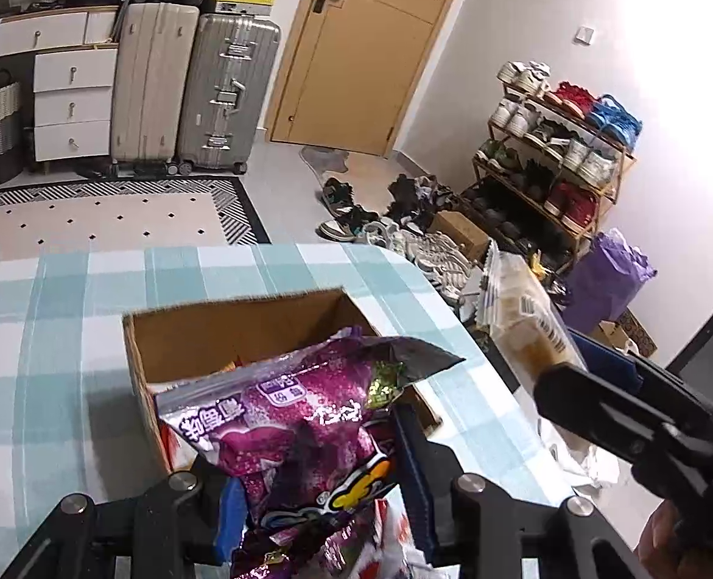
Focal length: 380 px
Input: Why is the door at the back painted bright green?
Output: It isn't green, it's light brown.
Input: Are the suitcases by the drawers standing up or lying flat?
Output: standing upright
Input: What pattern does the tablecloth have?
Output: It has a blue-green and white check pattern.
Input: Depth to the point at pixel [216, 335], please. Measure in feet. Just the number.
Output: 1.2
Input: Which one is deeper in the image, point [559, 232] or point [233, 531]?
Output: point [559, 232]
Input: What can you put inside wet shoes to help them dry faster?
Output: crumpled newspaper
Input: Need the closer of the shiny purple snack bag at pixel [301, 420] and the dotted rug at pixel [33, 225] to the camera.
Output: shiny purple snack bag
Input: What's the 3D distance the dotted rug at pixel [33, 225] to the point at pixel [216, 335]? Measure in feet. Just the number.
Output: 5.0
